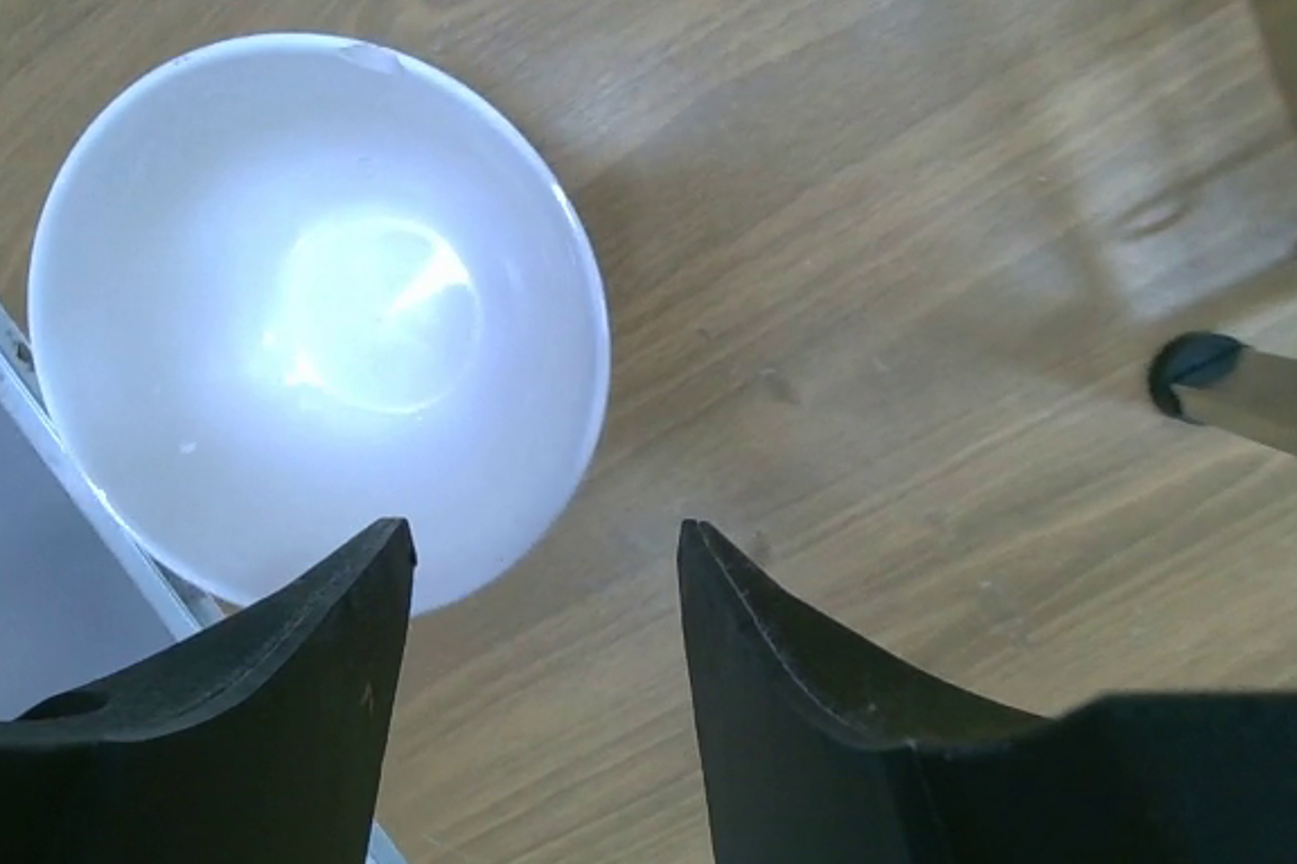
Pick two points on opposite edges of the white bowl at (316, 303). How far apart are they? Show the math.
Actual size ~ 11.5 cm
Edges: (31, 309), (608, 332)
Apparent size = sqrt((608 - 31)**2 + (332 - 309)**2) = 577 px
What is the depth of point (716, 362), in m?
0.233
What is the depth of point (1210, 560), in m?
0.239
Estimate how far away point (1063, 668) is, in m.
0.249
